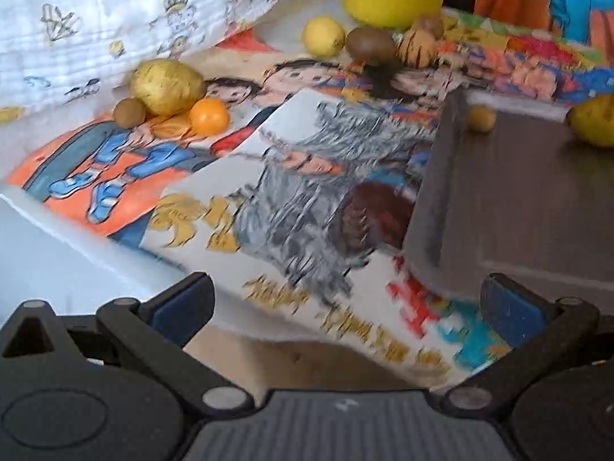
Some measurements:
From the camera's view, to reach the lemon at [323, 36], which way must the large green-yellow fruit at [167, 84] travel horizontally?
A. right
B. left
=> A. right
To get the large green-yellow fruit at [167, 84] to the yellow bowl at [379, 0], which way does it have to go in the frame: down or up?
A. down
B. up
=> B. up
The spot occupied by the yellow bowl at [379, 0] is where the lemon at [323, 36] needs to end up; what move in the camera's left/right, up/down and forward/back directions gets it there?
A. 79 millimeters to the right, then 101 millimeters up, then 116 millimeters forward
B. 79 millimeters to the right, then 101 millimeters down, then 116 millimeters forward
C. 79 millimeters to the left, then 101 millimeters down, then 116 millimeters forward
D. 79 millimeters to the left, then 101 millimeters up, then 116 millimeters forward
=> A. 79 millimeters to the right, then 101 millimeters up, then 116 millimeters forward
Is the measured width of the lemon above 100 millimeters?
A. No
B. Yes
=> A. No
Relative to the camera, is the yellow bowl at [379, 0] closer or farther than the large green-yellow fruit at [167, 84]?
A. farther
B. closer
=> A. farther
